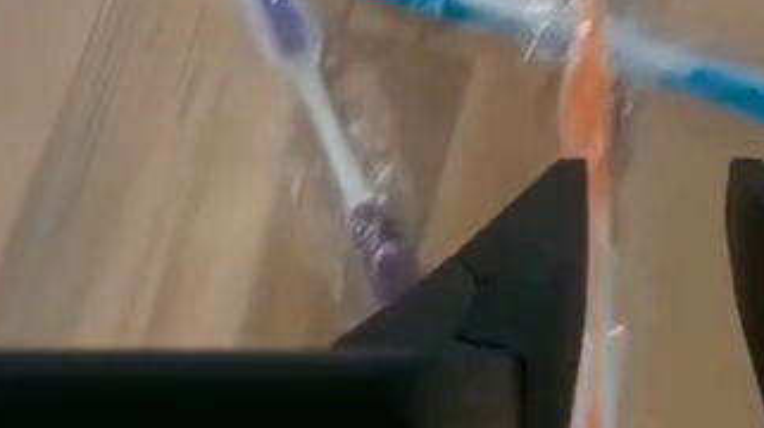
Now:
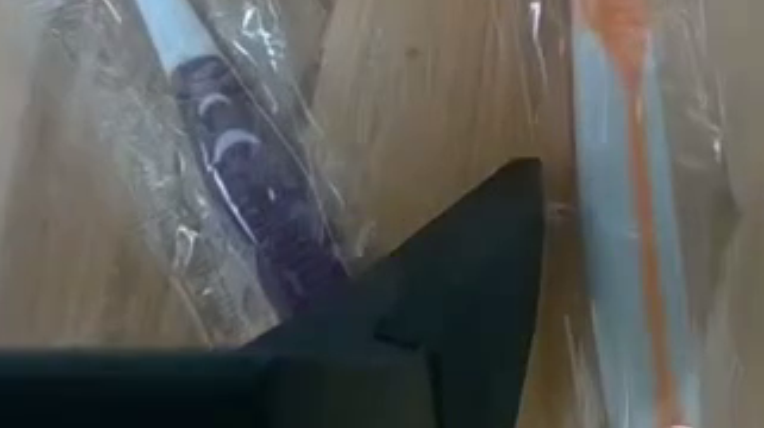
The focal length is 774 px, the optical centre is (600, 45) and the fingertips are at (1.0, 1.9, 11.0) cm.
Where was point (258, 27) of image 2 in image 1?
[399, 184]
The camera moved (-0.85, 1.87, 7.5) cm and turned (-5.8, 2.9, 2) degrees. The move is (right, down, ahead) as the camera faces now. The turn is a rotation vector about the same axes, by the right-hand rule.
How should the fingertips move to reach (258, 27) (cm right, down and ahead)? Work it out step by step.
In image 1: (399, 184)
Lens distortion: small
Corrected for the turn = (399, 184) rotated by (5.8, -2.9, -2) degrees = (363, 113)
Parallax in x = 363 - 258 = 105 px
Pixels from centre = 363 - 600 = -237 px
Depth = (focal length * move right - pixels from centre * move ahead) / parallax = (774 * (-0.85) - (-237) * 7.5) / 105 = (-657.9 - (-1777.5)) / 105 = 1119.6 / 105 = 10.7 cm
Right of the camera = (x - centre x) * depth / focal length = (258 - 600) * 10.7 / 774 = -4.7 cm
Down from the camera = (y - centre y) * depth / focal length = (27 - 45) * 10.7 / 774 = -0.2 cm
Offset = (right, down, depth) - fingertips = (-4.7, -0.2, 10.7) - (1.0, 1.9, 11.0) = (-5.7, -2.1, -0.3) cm
Between the fingers? no
